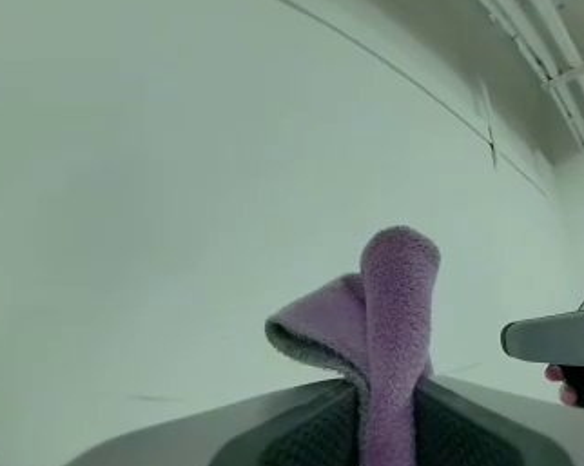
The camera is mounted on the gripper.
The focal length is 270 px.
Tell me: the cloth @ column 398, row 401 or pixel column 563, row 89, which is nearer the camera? cloth @ column 398, row 401
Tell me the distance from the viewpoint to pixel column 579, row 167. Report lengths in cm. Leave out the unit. 140.5
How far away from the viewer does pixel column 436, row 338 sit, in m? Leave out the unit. 0.685
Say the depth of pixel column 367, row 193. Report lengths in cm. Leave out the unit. 71.3
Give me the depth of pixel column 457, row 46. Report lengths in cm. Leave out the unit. 130.3
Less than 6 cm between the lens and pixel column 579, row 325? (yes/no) No
